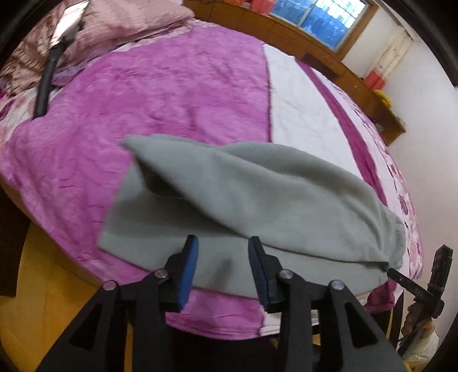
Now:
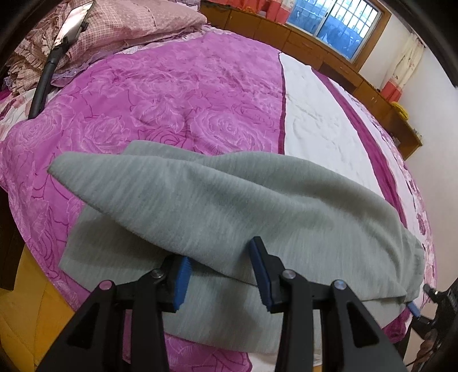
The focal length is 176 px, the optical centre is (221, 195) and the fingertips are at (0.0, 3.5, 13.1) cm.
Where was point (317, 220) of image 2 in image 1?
[304, 195]
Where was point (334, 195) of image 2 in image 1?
[318, 176]
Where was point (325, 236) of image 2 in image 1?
[311, 208]
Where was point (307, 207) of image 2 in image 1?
[296, 185]
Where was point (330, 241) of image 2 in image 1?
[315, 212]
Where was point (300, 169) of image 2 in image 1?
[290, 155]
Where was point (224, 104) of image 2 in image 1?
[221, 100]
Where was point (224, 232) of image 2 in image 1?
[235, 201]
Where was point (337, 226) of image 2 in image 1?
[320, 200]
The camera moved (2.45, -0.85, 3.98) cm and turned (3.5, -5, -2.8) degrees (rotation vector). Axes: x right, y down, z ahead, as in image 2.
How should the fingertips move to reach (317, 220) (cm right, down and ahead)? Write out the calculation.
Same point in image 1: (304, 195)
Lens distortion: too large to triangulate
Estimated depth ≈ 14.6 cm
Right of the camera ≈ 8.9 cm
Down from the camera ≈ 2.3 cm
From the fingertips = (right, down, depth) - fingertips = (8.9, 2.3, 14.6) - (0.0, 3.5, 13.1) = (8.9, -1.2, 1.5) cm
If I closed now, would that point be between the fingertips? no
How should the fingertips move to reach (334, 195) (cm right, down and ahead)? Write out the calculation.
Same point in image 1: (318, 176)
Lens distortion: too large to triangulate
Estimated depth ≈ 15.7 cm
Right of the camera ≈ 11.9 cm
Down from the camera ≈ 0.0 cm
From the fingertips = (right, down, depth) - fingertips = (11.9, 0.0, 15.7) - (0.0, 3.5, 13.1) = (11.9, -3.5, 2.6) cm
If I closed now, would that point be between the fingertips? no
